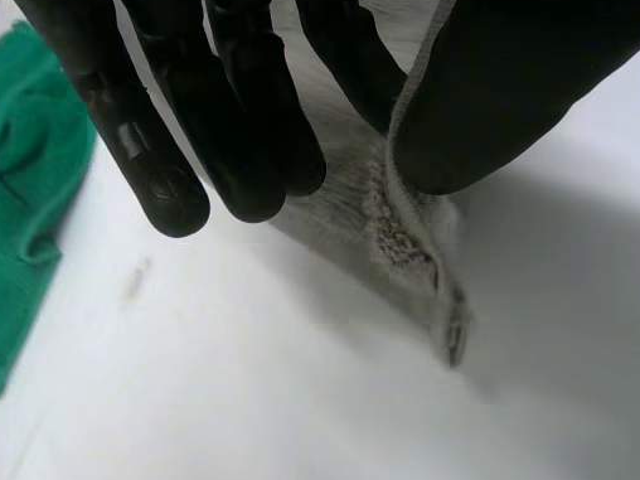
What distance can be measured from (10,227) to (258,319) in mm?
227

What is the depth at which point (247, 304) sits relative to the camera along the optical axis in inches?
9.16

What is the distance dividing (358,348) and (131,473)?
0.481 ft

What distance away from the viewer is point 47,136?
14.98 inches

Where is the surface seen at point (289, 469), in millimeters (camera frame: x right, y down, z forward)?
(-12, 92, 200)

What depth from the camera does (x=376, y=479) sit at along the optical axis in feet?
0.587

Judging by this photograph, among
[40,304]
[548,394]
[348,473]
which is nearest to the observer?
[548,394]

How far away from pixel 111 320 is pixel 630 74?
0.913 ft

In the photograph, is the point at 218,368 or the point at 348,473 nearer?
the point at 348,473

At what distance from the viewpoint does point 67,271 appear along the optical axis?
0.331 meters

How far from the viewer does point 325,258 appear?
8.46 inches

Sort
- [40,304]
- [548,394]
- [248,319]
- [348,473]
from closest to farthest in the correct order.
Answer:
[548,394]
[348,473]
[248,319]
[40,304]

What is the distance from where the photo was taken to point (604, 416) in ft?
0.486

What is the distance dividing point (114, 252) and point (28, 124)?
16.0cm

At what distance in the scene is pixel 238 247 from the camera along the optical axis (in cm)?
24.5

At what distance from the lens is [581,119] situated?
6.64 inches

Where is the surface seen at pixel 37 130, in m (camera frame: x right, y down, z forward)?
(-0.222, -0.086, 0.380)

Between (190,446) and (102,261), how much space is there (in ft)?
0.449

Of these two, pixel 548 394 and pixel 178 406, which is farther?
pixel 178 406

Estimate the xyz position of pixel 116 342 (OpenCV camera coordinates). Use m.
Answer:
(-0.117, 0.059, 0.282)

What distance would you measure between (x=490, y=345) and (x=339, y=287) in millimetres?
65

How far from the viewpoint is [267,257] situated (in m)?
0.233
